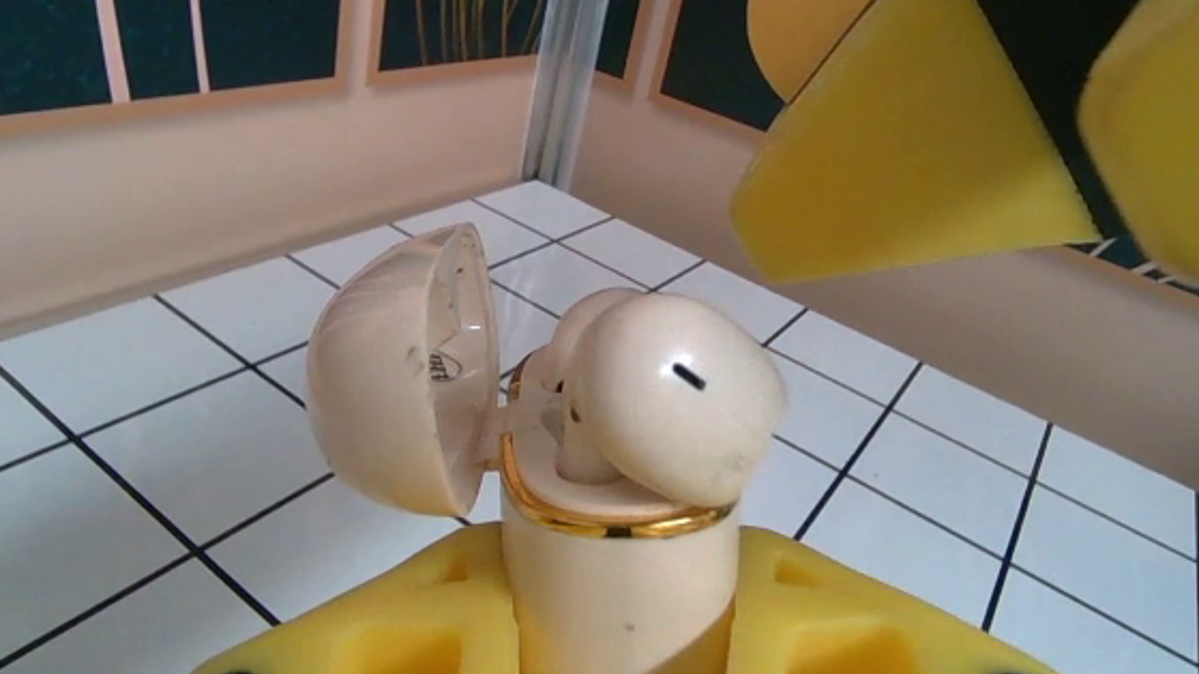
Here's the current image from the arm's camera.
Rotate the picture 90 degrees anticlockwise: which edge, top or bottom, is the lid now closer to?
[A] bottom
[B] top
[A] bottom
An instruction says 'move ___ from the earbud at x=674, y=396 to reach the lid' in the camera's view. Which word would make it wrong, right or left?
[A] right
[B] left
[A] right
